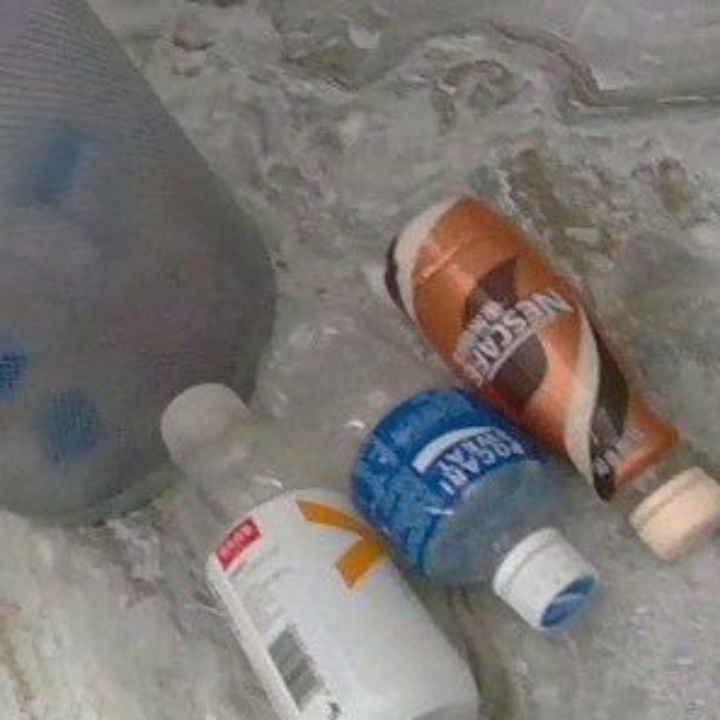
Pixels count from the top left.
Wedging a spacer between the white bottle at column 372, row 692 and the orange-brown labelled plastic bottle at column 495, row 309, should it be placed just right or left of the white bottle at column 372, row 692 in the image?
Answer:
right
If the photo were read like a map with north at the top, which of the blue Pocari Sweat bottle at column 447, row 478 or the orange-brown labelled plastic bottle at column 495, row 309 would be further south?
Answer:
the blue Pocari Sweat bottle
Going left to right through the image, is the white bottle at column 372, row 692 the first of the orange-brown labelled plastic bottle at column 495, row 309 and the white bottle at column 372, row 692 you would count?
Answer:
yes
